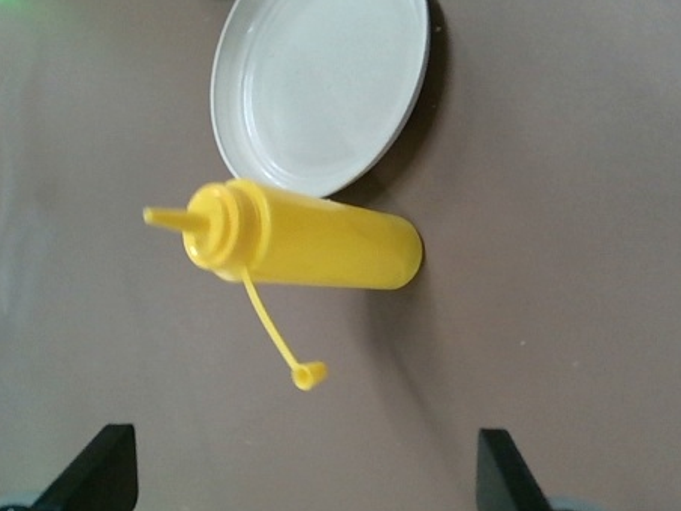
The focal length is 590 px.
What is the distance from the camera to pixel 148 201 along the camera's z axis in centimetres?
54.7

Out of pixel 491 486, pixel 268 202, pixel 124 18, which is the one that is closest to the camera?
pixel 491 486

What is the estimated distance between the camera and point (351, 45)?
0.402 meters

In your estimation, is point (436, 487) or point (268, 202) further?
point (436, 487)

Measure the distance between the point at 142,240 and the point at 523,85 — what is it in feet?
1.227

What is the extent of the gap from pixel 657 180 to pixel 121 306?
46.9cm

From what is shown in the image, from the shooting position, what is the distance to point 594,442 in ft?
0.955

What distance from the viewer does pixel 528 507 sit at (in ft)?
0.379

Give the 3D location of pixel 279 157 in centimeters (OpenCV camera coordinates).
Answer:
(-4.5, -7.3, 43.2)

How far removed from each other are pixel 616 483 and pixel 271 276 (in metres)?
0.194

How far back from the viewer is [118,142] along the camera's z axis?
587mm

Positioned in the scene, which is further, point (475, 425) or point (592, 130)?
point (475, 425)

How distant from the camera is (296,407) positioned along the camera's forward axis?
0.415 m

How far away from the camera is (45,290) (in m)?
0.657

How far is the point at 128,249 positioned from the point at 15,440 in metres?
0.296

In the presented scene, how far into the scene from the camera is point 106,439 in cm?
14.0

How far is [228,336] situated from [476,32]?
0.288 metres

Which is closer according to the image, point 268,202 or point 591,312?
point 268,202

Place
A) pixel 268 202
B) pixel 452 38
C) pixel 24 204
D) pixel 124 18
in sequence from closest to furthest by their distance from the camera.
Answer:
pixel 268 202 → pixel 452 38 → pixel 124 18 → pixel 24 204

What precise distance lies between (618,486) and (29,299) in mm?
639

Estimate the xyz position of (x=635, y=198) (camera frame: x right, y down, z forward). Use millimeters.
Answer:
(147, -29, 286)

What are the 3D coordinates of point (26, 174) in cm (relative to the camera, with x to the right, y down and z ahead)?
(-38.5, -10.0, 71.3)

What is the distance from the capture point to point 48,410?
634 mm
